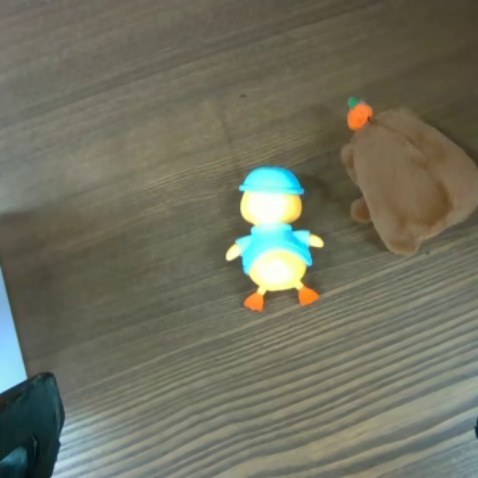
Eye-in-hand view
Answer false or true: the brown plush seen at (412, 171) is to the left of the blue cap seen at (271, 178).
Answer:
False
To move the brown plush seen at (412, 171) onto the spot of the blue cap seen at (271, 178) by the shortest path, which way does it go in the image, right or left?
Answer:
Left
